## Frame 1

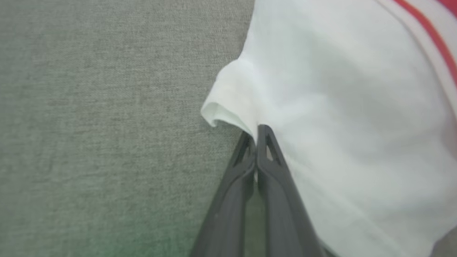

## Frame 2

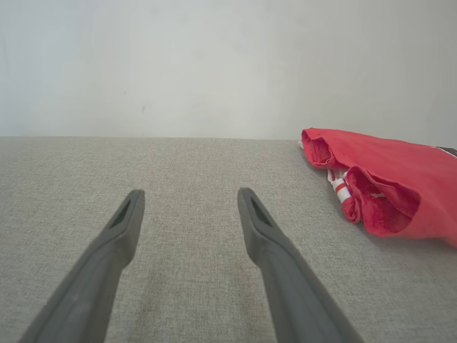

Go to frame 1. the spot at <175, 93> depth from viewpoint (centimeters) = 12.0
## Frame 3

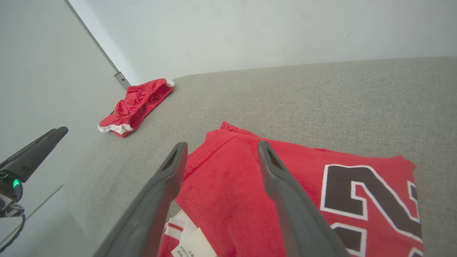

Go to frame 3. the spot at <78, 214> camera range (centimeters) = 32.2
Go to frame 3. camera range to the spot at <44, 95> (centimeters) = 80.1
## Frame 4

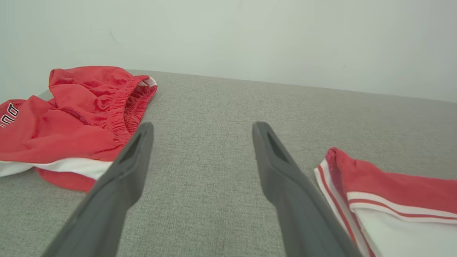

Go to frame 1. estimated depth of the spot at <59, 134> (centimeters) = 10.8
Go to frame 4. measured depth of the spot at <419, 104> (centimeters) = 44.7
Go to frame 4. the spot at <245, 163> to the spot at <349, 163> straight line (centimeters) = 10.1
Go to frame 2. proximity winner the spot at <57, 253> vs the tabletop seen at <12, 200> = spot at <57, 253>
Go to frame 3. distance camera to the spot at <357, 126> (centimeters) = 20.3
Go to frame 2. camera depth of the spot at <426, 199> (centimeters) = 15.6
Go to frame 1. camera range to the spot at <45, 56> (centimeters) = 12.8
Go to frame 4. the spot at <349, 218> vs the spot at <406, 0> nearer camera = spot at <349, 218>
